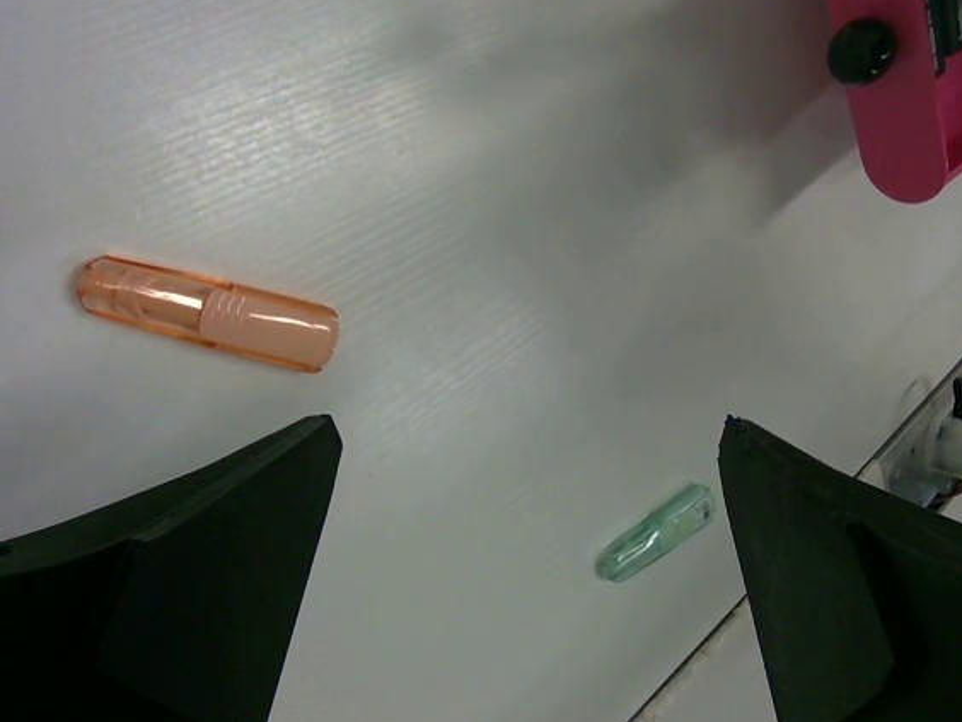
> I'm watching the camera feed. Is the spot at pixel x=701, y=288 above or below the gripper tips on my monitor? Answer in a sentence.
The spot at pixel x=701, y=288 appears above the gripper tips in the picture.
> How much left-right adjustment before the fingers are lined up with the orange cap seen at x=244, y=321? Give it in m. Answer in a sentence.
Relative to the jaws, the side-to-side position of the orange cap seen at x=244, y=321 is 0.103 metres left.
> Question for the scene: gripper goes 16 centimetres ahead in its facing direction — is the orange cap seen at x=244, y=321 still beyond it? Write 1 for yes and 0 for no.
0
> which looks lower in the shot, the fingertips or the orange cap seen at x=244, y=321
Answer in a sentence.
In the shot, the fingertips appear lower than the orange cap seen at x=244, y=321.
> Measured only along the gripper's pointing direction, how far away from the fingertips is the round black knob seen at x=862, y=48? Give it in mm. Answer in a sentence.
Moving straight along its axis, the tool tip reaches the level of the round black knob seen at x=862, y=48 after 225 millimetres.
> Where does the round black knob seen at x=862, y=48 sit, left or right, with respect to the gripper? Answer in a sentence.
From the hand's current position, the round black knob seen at x=862, y=48 is to the right.
